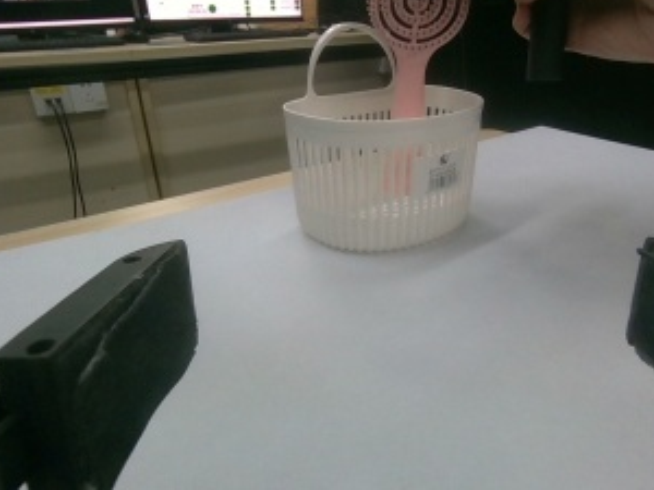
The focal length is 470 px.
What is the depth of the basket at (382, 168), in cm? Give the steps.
Actual span ≈ 13.9 cm
Opposite edges: (285, 128), (474, 152)
Apparent span = √((474 - 285)² + (152 - 128)²) = 191 px
Depth = focal length · actual span / apparent span = 470 · 13.9 / 191 = 34.2 cm
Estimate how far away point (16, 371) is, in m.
0.06
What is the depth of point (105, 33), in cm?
154.7
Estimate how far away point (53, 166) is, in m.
1.27
